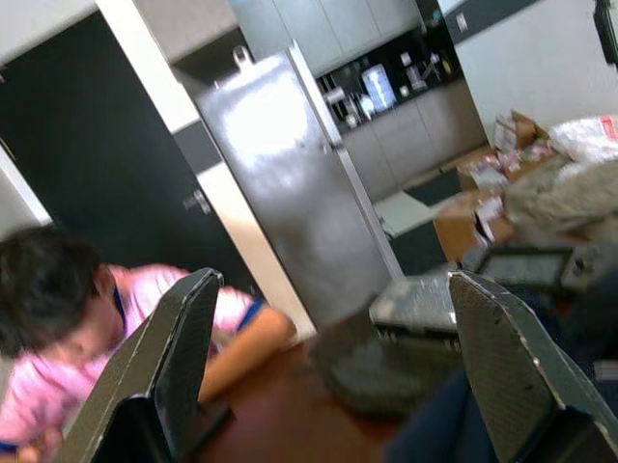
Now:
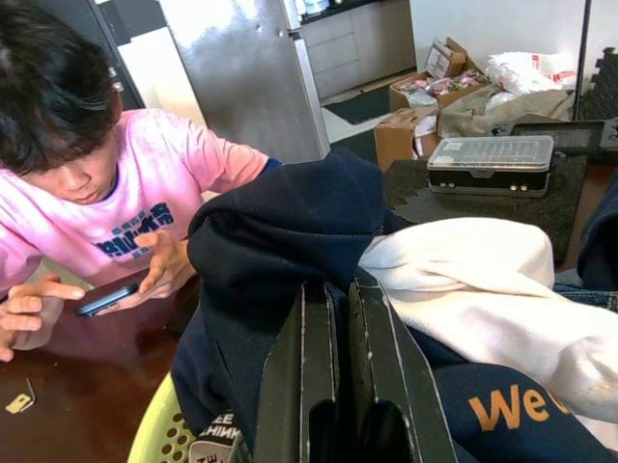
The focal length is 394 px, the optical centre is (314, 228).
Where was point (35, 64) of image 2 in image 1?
[23, 283]
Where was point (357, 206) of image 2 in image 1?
moved
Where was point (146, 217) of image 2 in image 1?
hidden
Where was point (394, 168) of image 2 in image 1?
[364, 307]
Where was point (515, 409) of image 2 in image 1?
out of view
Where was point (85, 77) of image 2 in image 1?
[64, 280]
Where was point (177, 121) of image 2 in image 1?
[173, 279]
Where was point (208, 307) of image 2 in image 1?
on the gripper
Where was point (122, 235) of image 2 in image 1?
hidden
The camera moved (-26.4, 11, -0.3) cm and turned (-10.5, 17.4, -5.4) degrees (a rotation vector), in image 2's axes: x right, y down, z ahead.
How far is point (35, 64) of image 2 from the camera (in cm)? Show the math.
Same point in image 1: (23, 283)
Lens distortion: small
Corrected for the turn = (23, 283) rotated by (10.5, -17.4, 5.4) degrees = (-225, 172)
Shift in x = -225 - 35 = -260 px
Pixels from centre = -225 - 314 = -539 px
Depth = (focal length * move right - pixels from centre * move ahead) / shift = (394 * (-26.4) - (-539) * (-0.3)) / (-260) = (-10401.6 - 161.7) / (-260) = -10563.3 / (-260) = 40.6 cm
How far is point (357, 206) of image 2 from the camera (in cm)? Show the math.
Same point in image 1: it moved, so can't triangulate
Estimated depth ~ 9.2 cm
